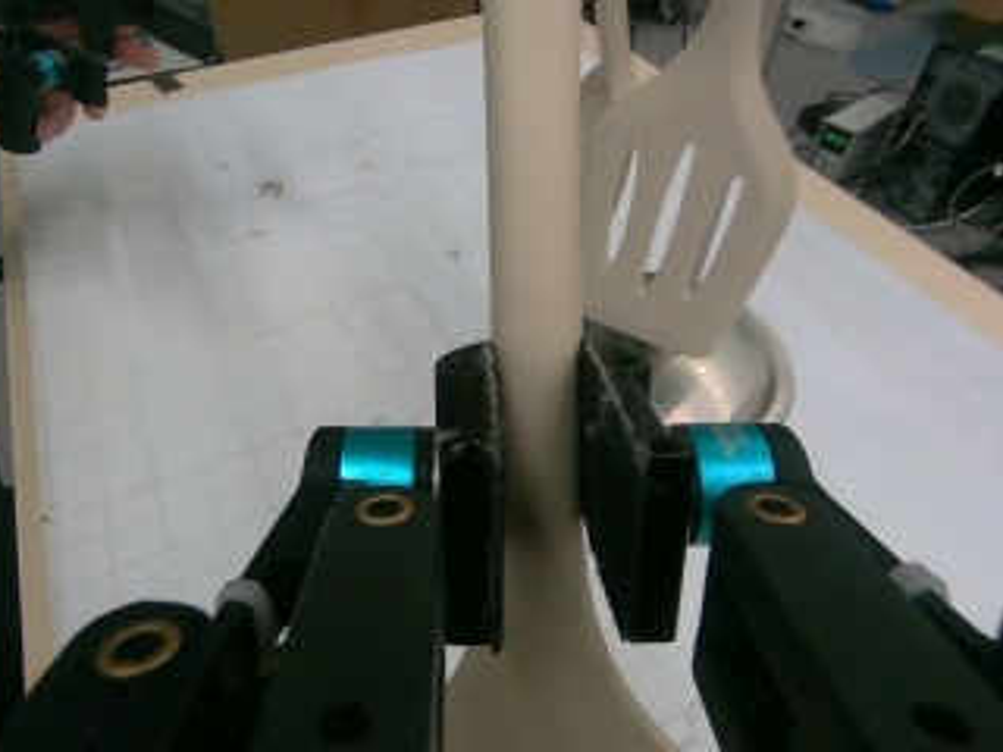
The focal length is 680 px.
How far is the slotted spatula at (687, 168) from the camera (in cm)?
24.4
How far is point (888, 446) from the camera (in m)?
0.344
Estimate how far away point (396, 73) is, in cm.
62.7
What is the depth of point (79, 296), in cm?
42.1
